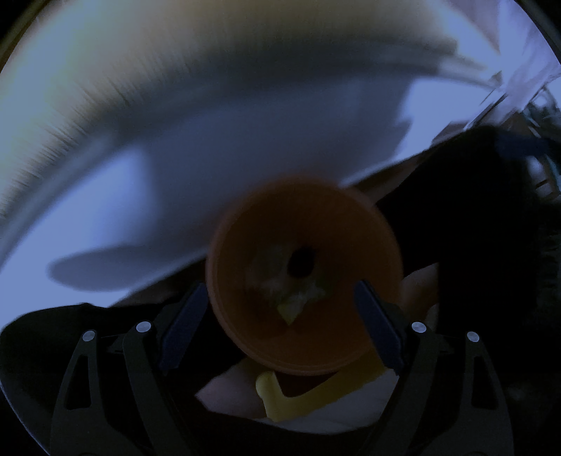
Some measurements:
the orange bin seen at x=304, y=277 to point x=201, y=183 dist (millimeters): 304
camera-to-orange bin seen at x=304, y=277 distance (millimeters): 439
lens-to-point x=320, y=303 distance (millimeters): 408
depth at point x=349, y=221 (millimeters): 324
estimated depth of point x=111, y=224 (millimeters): 165
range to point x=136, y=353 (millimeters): 53
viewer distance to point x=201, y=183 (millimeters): 207
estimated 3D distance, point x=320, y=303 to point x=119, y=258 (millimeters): 363
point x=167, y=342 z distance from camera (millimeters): 67
